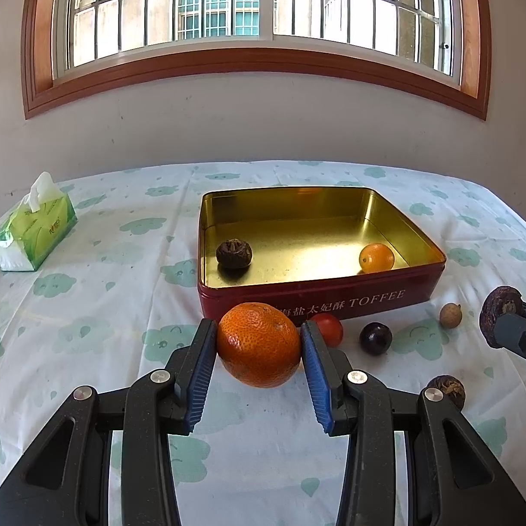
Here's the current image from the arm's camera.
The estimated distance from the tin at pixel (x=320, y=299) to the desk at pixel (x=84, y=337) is 21 centimeters.
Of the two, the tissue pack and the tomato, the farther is the tissue pack.
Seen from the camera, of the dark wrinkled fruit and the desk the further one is the dark wrinkled fruit.
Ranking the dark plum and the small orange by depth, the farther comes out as the small orange.
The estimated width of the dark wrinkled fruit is 4 centimeters.
